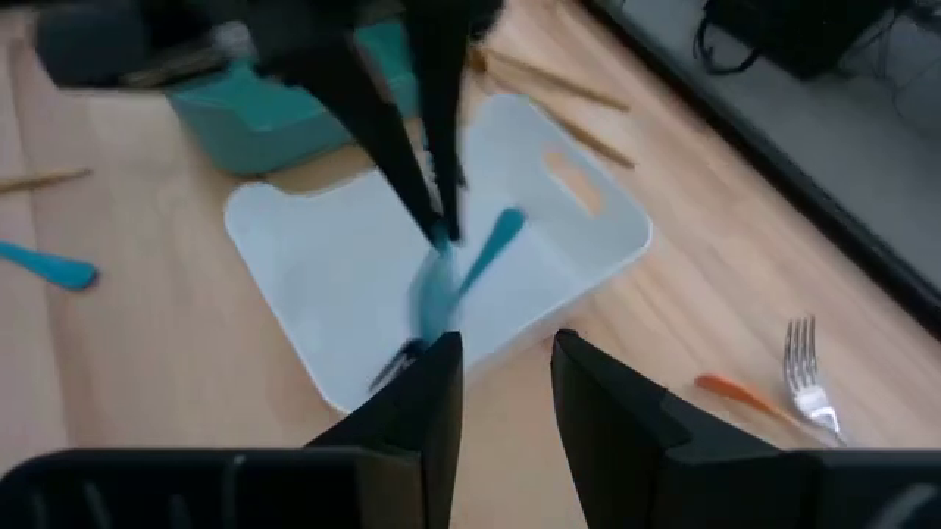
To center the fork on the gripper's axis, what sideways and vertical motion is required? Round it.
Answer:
right: 0.21m, down: 0.12m
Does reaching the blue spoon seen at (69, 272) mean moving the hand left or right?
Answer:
left
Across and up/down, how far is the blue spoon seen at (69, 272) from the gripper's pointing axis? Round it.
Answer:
left: 0.25m, down: 0.05m
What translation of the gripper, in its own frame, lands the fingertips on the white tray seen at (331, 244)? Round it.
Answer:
left: 0.10m, down: 0.04m, forward: 0.21m
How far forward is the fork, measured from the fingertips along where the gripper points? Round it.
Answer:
0.18m
